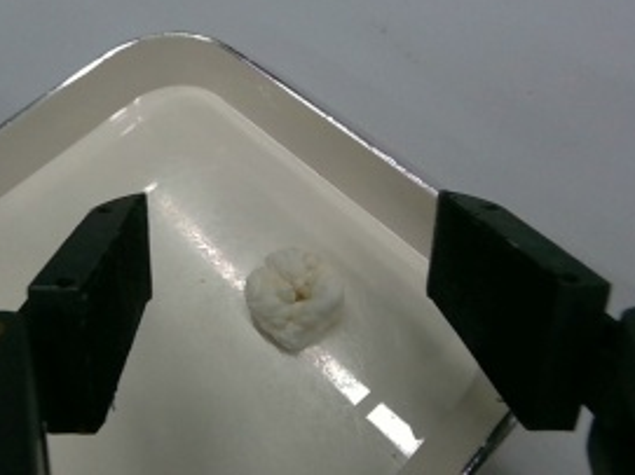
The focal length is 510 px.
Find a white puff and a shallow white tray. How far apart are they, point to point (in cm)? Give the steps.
White puff: at (294, 288), depth ≈ 12.1 cm
Shallow white tray: at (169, 122), depth ≈ 17.0 cm
Gap across the image ≈ 5.9 cm
Depth gap = 17.0 − 12.1 = 4.9 cm
Distance = √(gap across the image² + depth gap²) = √(5.9² + 4.9²) = 7.7 cm
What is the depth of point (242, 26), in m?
0.19
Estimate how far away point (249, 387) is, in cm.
12.1
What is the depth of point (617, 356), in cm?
6.1
